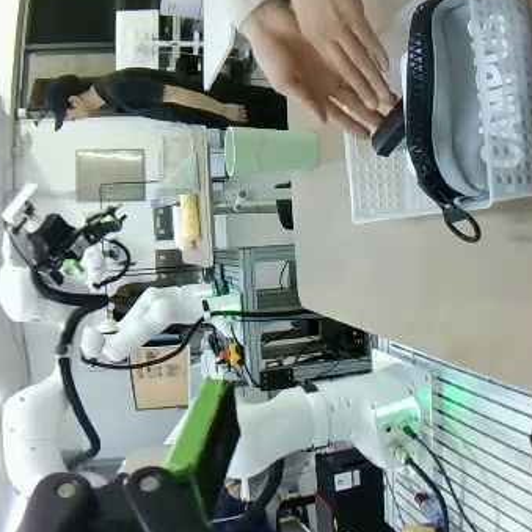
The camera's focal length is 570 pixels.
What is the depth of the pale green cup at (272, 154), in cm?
95.5
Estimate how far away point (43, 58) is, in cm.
397.9
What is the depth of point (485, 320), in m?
0.613
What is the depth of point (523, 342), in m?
0.550
